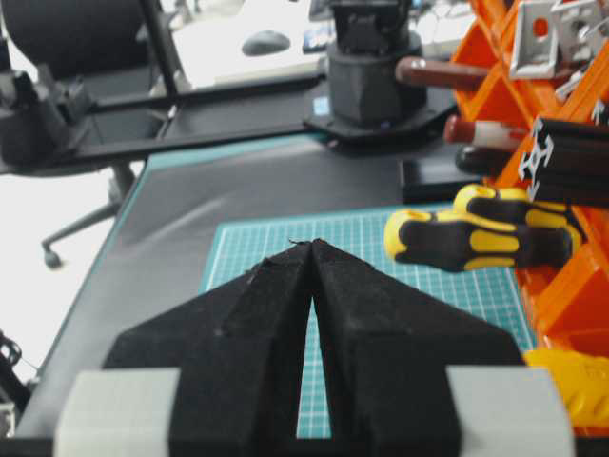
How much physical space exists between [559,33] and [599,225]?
0.10 meters

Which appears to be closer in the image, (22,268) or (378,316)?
(378,316)

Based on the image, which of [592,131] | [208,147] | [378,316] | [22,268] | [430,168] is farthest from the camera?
[22,268]

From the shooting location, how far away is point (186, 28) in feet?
4.13

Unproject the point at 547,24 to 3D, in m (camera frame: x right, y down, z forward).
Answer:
(0.110, -0.095, 0.277)

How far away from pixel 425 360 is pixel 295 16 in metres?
1.22

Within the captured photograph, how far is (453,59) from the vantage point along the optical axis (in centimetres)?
51.7

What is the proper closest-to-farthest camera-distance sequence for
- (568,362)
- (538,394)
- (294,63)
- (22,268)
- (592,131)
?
(538,394), (592,131), (568,362), (294,63), (22,268)

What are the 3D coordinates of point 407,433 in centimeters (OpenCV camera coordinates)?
(1.1, 2.1, 6.6)

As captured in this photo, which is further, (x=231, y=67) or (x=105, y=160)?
(x=231, y=67)

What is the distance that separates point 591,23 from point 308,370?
0.988 ft

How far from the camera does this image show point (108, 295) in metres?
0.58

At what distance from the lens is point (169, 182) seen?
725 millimetres

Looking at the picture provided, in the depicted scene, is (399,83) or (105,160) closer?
(399,83)

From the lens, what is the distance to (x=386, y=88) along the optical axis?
693mm

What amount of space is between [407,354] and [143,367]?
0.03 m

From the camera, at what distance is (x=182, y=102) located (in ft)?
2.98

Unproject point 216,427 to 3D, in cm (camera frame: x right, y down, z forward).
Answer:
(-0.9, 2.0, 6.6)

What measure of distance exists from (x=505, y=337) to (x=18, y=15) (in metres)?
1.68

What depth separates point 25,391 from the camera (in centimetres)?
49.3

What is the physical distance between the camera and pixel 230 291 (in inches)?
4.24

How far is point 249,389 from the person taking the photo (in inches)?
2.81

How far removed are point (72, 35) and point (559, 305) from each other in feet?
5.08
